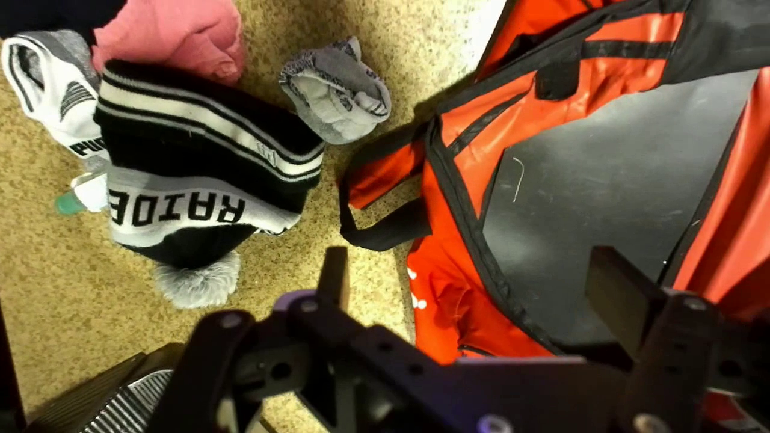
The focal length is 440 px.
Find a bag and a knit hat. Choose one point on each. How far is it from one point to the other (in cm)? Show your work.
Bag: at (597, 148), depth ≈ 43.6 cm
Knit hat: at (215, 172), depth ≈ 42.7 cm
Gap across the image ≈ 37.5 cm
Depth gap = 43.6 - 42.7 = 0.9 cm
Total distance = √(gap across the image² + depth gap²) = √(37.5² + 0.9²) = 37.5 cm
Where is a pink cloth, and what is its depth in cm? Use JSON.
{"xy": [177, 33], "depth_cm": 38.9}
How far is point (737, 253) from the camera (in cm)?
43.6
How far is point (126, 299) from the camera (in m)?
0.530
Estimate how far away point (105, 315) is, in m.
0.539
